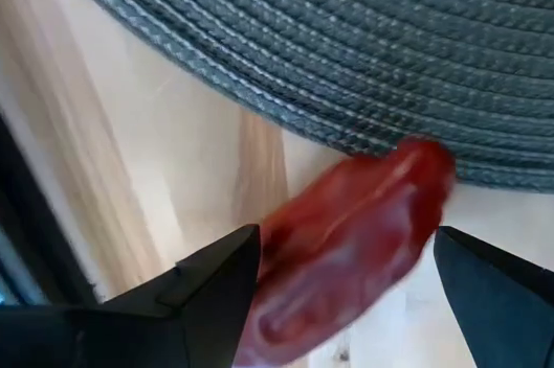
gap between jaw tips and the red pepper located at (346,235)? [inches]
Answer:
0.5 inches.
